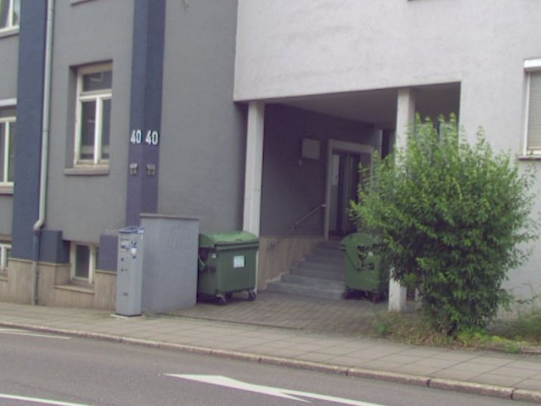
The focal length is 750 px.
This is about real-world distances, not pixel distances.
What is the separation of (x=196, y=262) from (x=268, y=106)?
4657 millimetres

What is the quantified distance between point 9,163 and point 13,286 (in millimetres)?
3110

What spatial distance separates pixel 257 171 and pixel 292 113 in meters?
2.44

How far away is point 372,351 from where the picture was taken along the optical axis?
10.3 metres

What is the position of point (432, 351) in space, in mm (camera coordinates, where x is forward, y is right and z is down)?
(10083, 2167, 1934)

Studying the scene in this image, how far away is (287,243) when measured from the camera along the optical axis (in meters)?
18.5

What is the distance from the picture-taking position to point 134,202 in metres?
15.0

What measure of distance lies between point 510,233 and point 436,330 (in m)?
1.69

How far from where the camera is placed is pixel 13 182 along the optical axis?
1783 cm

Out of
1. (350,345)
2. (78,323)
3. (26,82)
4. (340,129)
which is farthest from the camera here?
(340,129)

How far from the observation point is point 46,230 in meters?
17.2

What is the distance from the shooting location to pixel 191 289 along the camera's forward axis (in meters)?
15.2

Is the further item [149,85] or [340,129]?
[340,129]

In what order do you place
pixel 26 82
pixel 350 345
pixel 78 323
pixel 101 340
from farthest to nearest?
pixel 26 82
pixel 78 323
pixel 101 340
pixel 350 345

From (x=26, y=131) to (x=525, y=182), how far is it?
11.2 metres

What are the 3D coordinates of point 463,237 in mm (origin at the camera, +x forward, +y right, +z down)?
(10414, 2651, 470)

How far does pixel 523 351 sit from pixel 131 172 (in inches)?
331

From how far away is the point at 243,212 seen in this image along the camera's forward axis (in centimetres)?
1708

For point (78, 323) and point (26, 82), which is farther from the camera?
point (26, 82)

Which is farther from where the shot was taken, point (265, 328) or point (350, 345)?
point (265, 328)

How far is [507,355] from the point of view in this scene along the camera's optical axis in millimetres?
9766

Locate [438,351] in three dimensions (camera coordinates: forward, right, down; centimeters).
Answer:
(1016, 226, 196)

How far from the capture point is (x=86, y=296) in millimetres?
15842
